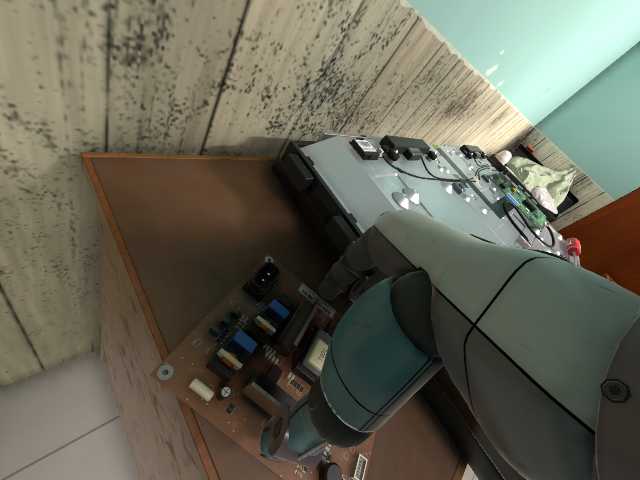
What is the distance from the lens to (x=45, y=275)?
0.34 metres

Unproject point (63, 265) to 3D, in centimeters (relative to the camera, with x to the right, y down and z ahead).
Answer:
(-32.6, 3.2, 34.5)

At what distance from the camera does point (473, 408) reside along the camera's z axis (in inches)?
2.83

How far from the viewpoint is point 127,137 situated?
9.91 inches

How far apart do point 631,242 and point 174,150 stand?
1590 mm

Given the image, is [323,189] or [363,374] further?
[323,189]

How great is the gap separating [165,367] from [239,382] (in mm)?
49

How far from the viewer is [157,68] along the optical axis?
0.22 metres

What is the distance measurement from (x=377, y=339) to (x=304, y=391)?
0.15m

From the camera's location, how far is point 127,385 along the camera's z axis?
40.3 centimetres

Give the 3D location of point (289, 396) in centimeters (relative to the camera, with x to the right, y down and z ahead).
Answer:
(-2.2, 11.0, 19.1)

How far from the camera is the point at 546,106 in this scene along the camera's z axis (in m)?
1.02

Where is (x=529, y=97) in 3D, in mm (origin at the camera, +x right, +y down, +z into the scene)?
(628, -427, 814)

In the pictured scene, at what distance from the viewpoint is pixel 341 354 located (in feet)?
0.34

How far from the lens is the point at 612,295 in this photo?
0.201 ft

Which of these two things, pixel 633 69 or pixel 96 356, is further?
pixel 633 69

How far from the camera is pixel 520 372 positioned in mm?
58

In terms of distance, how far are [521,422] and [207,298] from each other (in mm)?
204

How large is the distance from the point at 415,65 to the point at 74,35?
38.7cm

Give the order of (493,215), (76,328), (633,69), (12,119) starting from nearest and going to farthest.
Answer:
(12,119) < (493,215) < (76,328) < (633,69)

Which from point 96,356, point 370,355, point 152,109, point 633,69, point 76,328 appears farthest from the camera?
point 633,69

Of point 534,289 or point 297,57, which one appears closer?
point 534,289

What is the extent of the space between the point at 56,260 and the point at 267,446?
1.167ft
